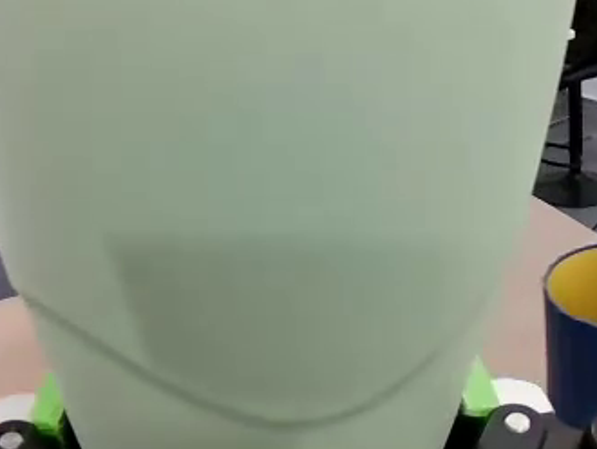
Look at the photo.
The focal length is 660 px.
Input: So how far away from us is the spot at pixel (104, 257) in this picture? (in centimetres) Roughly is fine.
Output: 7 cm
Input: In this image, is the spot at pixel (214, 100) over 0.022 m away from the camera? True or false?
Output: True
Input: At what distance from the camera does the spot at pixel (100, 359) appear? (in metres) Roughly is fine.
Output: 0.08 m
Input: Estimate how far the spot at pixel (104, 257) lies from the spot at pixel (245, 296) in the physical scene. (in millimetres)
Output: 15 mm
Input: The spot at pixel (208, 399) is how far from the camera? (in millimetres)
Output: 77 mm
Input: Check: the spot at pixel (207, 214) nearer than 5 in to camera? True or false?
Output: True
